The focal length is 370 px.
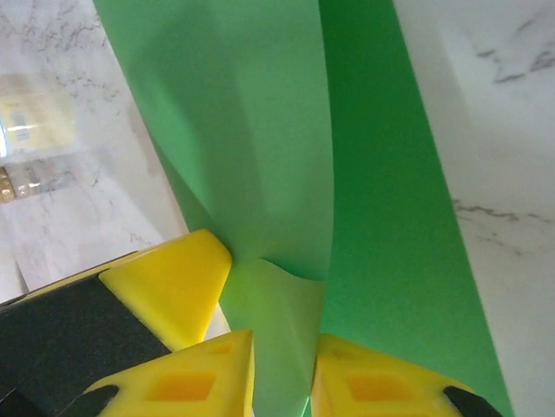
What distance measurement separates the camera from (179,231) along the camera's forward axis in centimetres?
14.9

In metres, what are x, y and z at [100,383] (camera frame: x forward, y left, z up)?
(0.066, 0.032, -0.031)

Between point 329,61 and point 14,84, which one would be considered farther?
point 14,84

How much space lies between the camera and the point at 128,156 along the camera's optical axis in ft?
0.528

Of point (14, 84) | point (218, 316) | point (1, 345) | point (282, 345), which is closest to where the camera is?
point (1, 345)

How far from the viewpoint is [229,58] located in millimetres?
96

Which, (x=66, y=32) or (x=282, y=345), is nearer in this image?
(x=282, y=345)

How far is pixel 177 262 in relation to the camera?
110mm

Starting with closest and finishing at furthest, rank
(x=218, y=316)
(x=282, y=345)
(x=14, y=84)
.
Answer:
1. (x=282, y=345)
2. (x=218, y=316)
3. (x=14, y=84)

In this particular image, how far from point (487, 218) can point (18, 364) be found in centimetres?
11.1

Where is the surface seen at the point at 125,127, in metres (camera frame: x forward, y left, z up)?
(0.153, 0.063, 0.034)

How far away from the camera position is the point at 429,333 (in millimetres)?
81

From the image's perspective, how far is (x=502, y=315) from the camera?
0.069 metres

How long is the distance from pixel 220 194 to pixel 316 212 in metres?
0.039

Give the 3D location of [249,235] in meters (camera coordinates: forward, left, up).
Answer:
(0.115, 0.009, -0.008)

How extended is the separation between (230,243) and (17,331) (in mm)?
62

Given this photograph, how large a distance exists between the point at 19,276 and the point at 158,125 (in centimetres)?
62.0

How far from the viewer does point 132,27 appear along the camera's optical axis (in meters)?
0.124

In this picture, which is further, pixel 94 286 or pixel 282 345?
pixel 282 345

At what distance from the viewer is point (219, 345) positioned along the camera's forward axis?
0.081 m

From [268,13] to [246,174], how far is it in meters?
0.043

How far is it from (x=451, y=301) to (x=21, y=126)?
309 millimetres

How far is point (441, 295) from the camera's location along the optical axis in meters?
0.076
